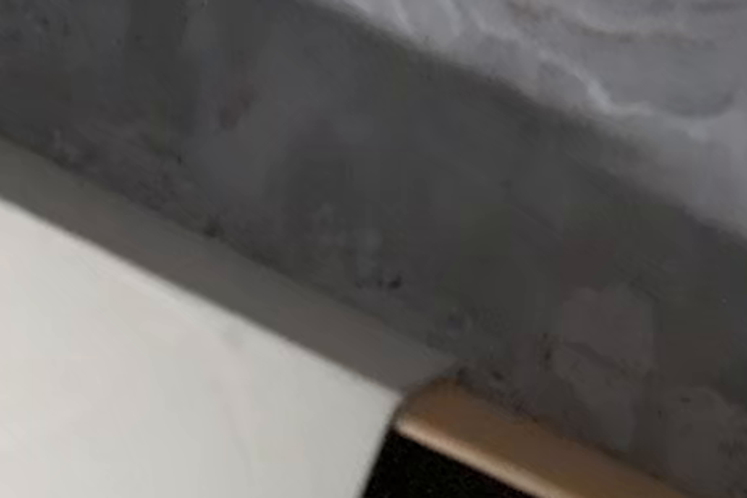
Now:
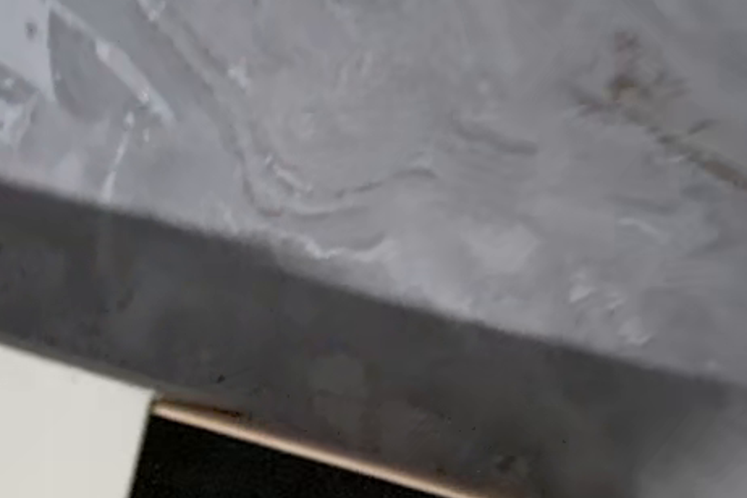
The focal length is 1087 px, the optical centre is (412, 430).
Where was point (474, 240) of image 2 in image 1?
out of view
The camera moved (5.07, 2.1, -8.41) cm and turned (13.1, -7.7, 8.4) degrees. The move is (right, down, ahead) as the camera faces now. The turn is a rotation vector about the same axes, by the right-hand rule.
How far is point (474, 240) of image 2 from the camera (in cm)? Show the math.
Same point in image 1: out of view, so can't triangulate
Estimated depth ≈ 19.2 cm
